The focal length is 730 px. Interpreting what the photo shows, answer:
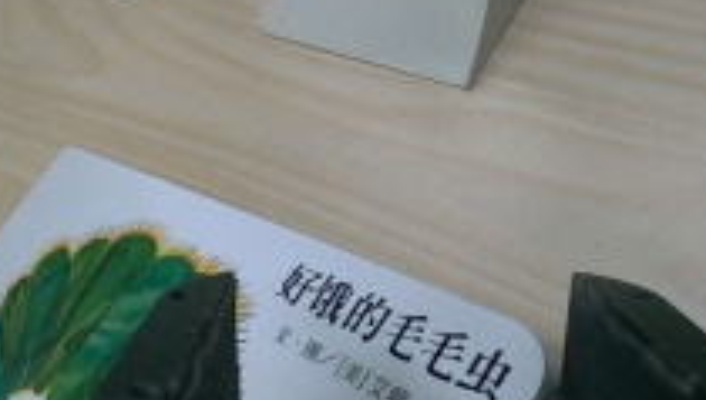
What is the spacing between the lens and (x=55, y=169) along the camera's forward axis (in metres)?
0.248

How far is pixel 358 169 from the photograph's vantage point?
21.2 centimetres

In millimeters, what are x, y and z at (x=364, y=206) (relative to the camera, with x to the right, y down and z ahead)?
(3, 2, 204)

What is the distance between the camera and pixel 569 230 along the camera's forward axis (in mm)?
182

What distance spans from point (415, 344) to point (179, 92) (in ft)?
0.433

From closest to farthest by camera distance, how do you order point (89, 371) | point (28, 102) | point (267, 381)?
1. point (267, 381)
2. point (89, 371)
3. point (28, 102)

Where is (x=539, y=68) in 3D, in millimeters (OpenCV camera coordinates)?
(52, -36, 210)

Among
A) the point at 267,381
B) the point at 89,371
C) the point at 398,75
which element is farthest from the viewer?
the point at 398,75

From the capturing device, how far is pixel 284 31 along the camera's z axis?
24.8 centimetres

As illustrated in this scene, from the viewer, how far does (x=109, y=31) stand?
27.9cm

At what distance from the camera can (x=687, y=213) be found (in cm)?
17.5

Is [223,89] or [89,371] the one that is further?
[223,89]

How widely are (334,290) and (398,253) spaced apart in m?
0.022

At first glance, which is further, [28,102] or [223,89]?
[28,102]

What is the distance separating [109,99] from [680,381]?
0.753 ft

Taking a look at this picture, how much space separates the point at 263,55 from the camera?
0.247 m

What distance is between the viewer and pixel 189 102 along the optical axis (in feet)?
0.808

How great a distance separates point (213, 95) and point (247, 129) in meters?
0.021

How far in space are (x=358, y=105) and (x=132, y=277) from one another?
8.3 centimetres

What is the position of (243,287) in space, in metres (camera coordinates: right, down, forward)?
(-0.029, 0.023, 0.191)

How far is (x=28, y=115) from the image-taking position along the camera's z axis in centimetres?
27.0

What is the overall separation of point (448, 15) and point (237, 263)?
0.327ft
